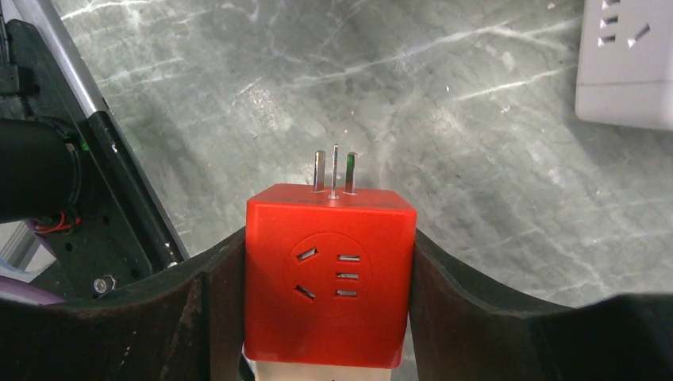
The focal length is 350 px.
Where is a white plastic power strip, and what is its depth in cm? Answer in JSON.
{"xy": [613, 37], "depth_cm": 13.6}
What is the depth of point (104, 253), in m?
0.23
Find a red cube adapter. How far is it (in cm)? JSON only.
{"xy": [330, 238], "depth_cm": 11.5}
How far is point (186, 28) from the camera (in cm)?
20.9
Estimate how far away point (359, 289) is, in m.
0.12
